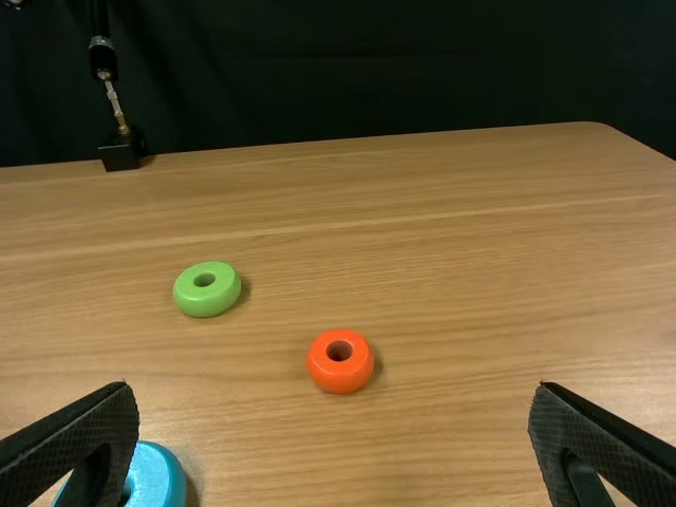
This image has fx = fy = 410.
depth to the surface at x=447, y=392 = 25.8 cm.
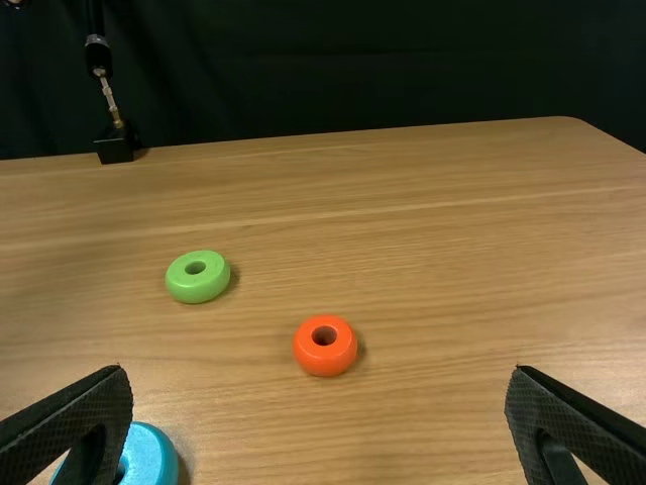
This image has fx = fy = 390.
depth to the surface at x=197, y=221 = 41.9 cm.
